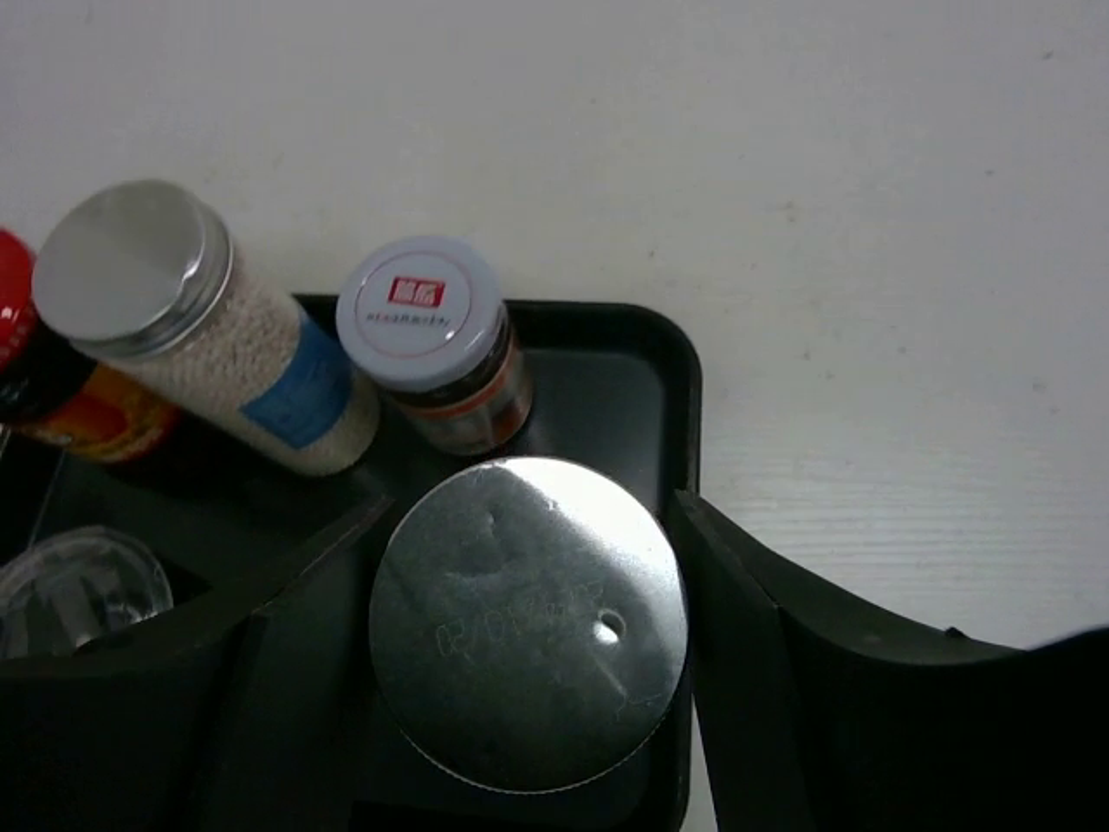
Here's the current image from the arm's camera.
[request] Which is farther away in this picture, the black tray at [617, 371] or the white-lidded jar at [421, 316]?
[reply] black tray
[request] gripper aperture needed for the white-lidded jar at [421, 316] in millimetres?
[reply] 55
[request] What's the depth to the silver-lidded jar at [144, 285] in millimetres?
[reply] 200
